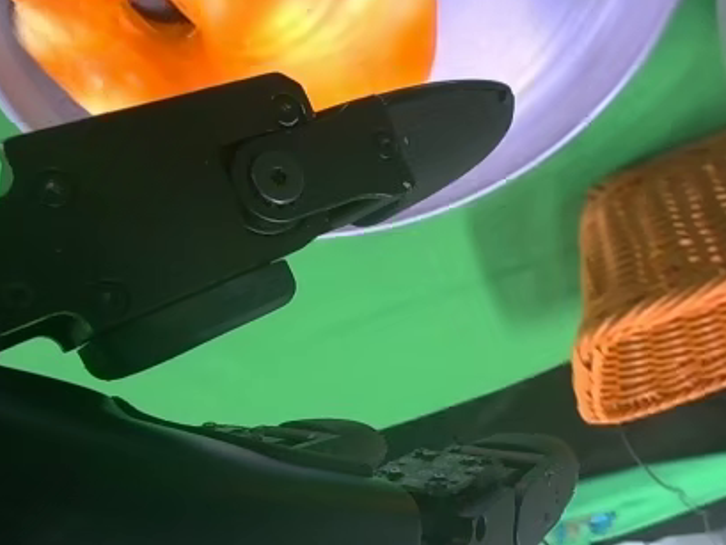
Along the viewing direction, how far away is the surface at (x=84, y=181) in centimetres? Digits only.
7.7
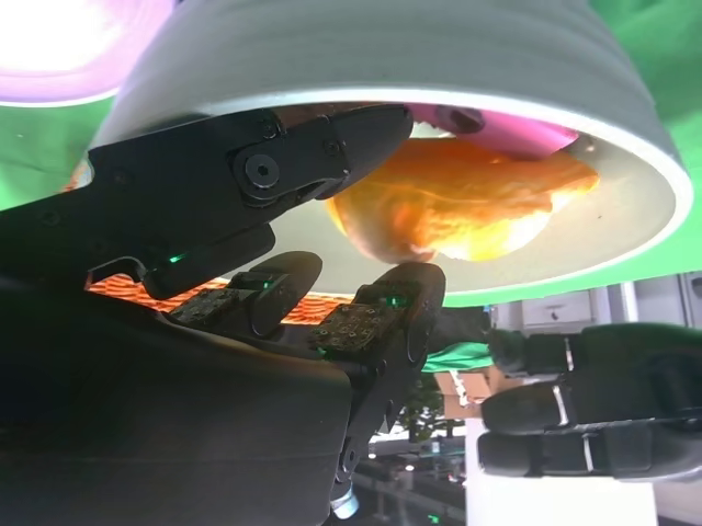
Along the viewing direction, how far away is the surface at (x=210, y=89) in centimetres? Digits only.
8.0
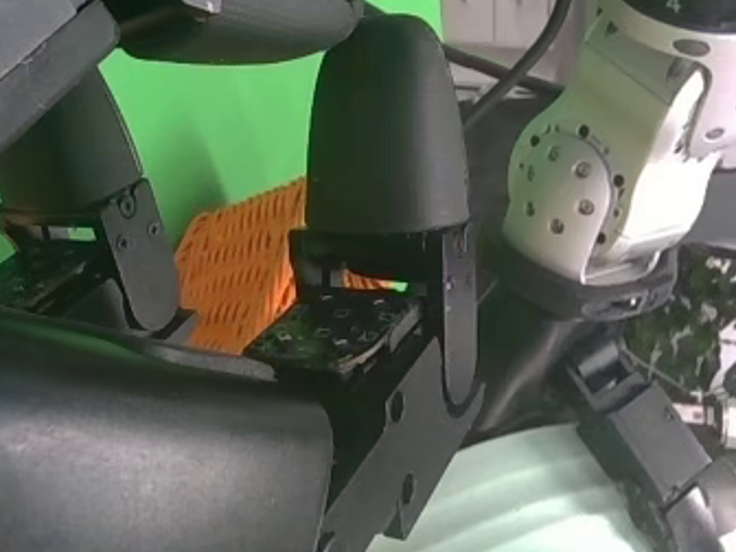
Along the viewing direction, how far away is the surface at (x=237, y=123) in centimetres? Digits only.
50.4
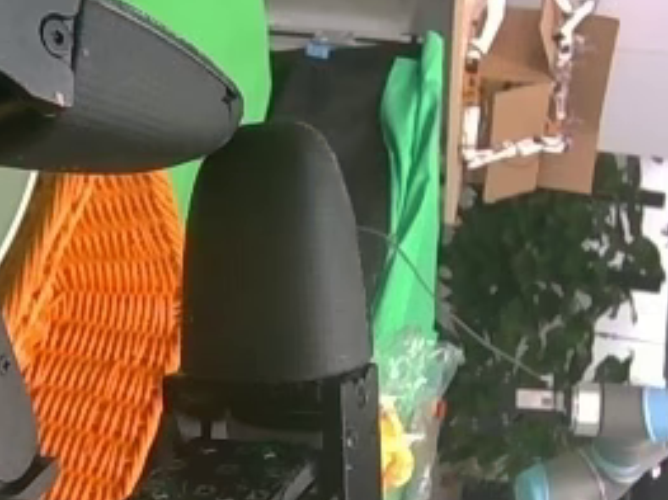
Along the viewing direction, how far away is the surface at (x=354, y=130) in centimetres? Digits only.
136.7
